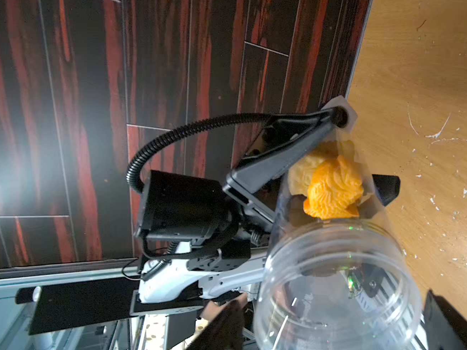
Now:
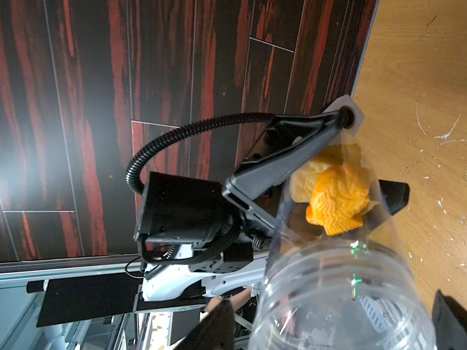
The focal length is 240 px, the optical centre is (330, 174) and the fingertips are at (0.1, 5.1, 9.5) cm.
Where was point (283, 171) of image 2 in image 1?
[281, 165]
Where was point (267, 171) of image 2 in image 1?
[266, 165]
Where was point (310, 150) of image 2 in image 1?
[307, 145]
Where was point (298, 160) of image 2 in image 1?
[295, 154]
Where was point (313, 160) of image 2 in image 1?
[309, 155]
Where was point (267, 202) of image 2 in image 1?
[266, 196]
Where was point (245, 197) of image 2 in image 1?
[245, 191]
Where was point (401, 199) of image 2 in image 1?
[392, 191]
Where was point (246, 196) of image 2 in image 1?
[246, 190]
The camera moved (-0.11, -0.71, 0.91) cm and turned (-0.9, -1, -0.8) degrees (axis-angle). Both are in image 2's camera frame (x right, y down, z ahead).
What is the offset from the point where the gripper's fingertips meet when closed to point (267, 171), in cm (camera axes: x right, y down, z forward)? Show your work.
In image 1: (266, 165)
Lens distortion: small
Corrected for the turn = (266, 165) rotated by (0.9, 1, 0.8) degrees = (271, 160)
Parallax in y = 160 - 171 = -11 px
Pixels from centre = 160 - 174 = -14 px
Depth = (focal length × move down - pixels from centre × move ahead) / parallax = (240 × (-0.71) - (-14) × 0.91) / (-11) = (-170.4 - (-12.74)) / (-11) = -157.66 / (-11) = 14.3 cm
Right of the camera = (x - centre x) × depth / focal length = (267 - 330) × 14.3 / 240 = -3.8 cm
Down from the camera = (y - centre y) × depth / focal length = (171 - 174) × 14.3 / 240 = -0.2 cm
From the fingertips = (right, down, depth) - fingertips = (-3.8, -0.2, 14.3) - (0.1, 5.1, 9.5) = (-3.9, -5.3, 4.8) cm
Between the fingers? no
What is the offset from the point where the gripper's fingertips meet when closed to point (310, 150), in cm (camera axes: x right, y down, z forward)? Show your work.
In image 1: (307, 145)
Lens distortion: small
Corrected for the turn = (307, 145) rotated by (0.9, 1, 0.8) degrees = (312, 141)
Parallax in y = 141 - 150 = -9 px, too small to triangulate
Estimated depth ≈ 14.0 cm
Right of the camera = (x - centre x) × depth / focal length = (310 - 330) × 14.0 / 240 = -1.2 cm
Down from the camera = (y - centre y) × depth / focal length = (150 - 174) × 14.0 / 240 = -1.4 cm
From the fingertips = (right, down, depth) - fingertips = (-1.2, -1.4, 14.0) - (0.1, 5.1, 9.5) = (-1.3, -6.5, 4.5) cm
Between the fingers? no
